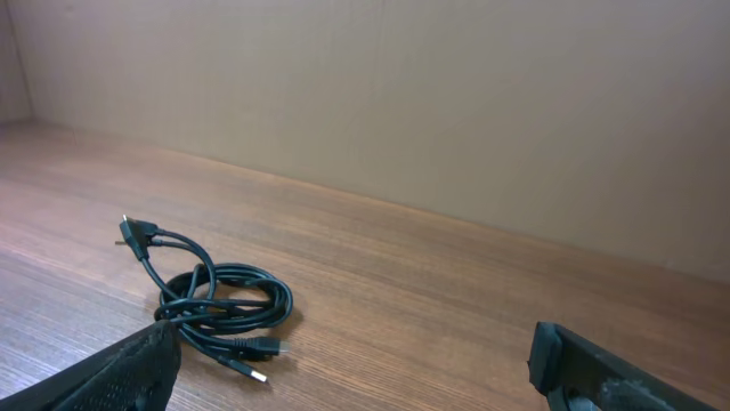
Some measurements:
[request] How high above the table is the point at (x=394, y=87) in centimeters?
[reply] 19.3 centimetres
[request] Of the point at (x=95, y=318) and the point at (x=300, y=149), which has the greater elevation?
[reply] The point at (x=300, y=149)
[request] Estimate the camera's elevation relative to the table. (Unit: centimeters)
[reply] 26.2 centimetres
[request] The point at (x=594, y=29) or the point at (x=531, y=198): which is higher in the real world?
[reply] The point at (x=594, y=29)
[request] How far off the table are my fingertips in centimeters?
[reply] 19.1 centimetres
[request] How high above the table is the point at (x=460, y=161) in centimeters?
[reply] 9.6 centimetres
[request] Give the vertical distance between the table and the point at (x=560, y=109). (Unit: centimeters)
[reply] 19.8 centimetres
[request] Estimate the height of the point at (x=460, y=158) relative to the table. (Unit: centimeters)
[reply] 10.1 centimetres
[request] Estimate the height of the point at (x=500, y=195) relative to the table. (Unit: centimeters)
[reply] 5.4 centimetres
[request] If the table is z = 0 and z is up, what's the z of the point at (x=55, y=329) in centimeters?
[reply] 0.0 centimetres
